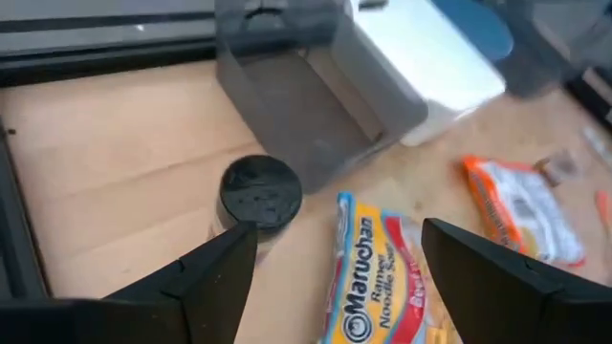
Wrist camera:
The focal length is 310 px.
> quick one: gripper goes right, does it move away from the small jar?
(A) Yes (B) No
(A) Yes
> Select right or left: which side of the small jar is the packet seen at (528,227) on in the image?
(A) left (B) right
(B) right
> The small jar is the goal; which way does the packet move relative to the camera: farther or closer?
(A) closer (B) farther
(A) closer
